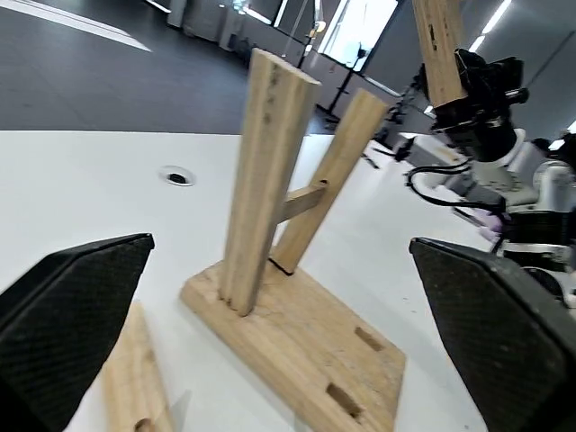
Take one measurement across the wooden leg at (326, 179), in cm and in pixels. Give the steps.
Physical span ~ 20.8 cm
Edge pixels: (277, 265), (375, 97)
Span in the image = sqrt((375 - 277)**2 + (265 - 97)**2) = 194 px
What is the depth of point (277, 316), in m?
0.280
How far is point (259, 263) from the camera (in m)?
0.228
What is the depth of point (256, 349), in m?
0.245
